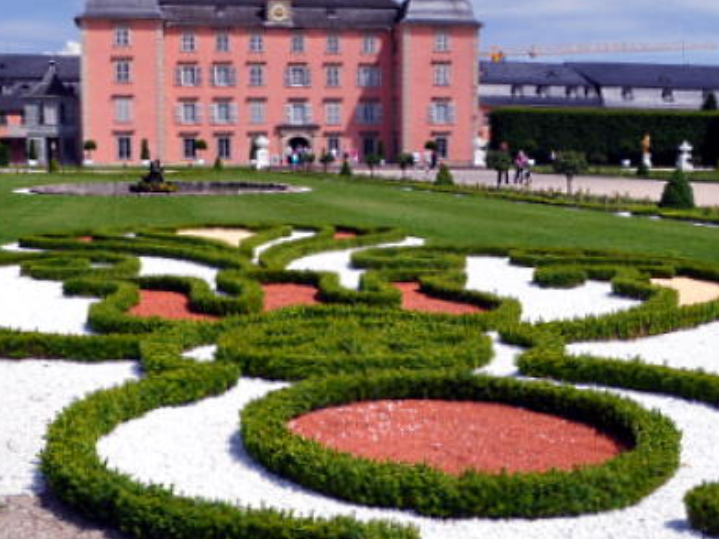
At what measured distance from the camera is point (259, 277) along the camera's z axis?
44.2 ft

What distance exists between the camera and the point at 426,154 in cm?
6555

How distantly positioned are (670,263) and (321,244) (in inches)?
204

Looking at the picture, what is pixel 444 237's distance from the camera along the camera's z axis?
64.0 ft

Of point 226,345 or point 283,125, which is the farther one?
point 283,125

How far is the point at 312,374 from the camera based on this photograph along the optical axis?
861cm

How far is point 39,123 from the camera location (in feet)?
265

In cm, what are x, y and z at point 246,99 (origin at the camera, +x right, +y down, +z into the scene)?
(-732, -1105, 7365)

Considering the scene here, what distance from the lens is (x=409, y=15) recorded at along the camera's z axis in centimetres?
7169

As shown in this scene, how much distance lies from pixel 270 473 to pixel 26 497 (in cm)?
135

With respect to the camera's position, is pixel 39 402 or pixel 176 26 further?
pixel 176 26

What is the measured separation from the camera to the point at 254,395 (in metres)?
8.30

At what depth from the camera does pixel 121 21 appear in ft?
233

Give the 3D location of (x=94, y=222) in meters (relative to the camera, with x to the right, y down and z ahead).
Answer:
(-5.28, -0.92, 22.59)

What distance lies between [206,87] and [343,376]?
67.0 metres

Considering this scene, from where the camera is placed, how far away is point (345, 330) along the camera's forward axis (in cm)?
977

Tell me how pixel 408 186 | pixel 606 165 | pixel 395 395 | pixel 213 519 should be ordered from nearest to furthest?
1. pixel 213 519
2. pixel 395 395
3. pixel 408 186
4. pixel 606 165

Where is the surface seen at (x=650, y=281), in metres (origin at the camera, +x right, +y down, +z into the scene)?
(3.44, 0.14, 13.03)

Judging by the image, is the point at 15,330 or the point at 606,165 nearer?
the point at 15,330

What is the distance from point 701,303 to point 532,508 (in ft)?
20.6

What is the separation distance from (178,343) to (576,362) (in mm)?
3404

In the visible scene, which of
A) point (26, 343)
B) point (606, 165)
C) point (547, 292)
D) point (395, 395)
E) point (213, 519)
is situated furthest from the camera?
point (606, 165)

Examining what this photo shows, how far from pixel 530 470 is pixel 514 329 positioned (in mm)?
3834
